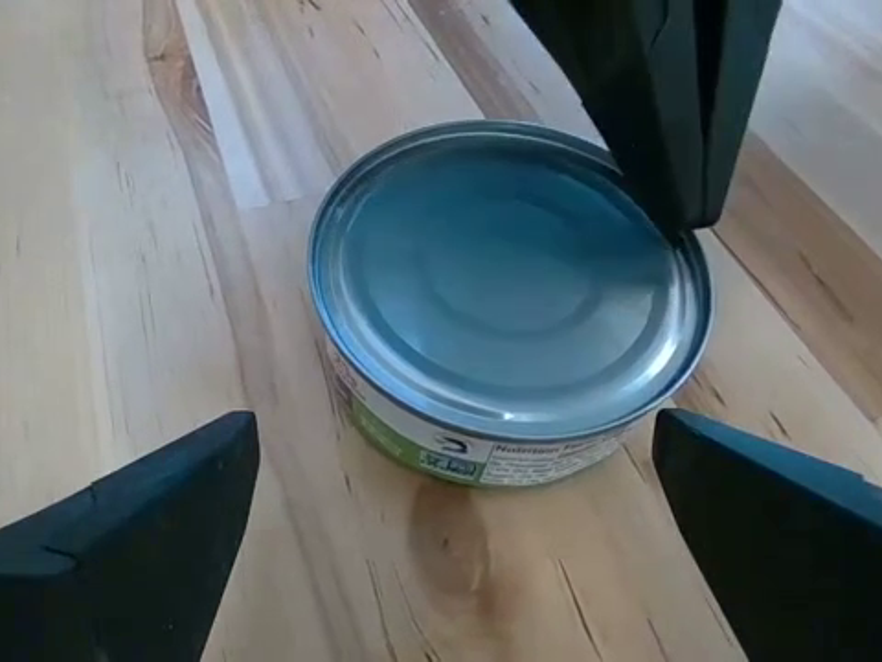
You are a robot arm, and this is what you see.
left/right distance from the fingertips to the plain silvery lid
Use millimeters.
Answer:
Right: 8 millimetres.
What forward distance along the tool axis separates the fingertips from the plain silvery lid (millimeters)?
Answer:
23 millimetres.
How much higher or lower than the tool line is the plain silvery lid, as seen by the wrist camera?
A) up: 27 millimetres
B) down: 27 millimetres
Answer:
A) up: 27 millimetres
